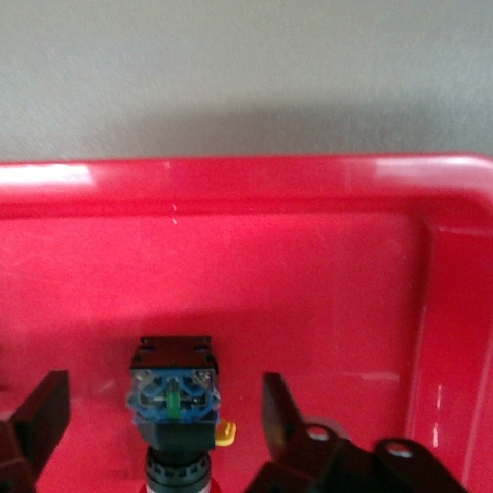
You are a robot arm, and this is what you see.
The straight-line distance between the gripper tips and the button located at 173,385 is 1.5 cm.
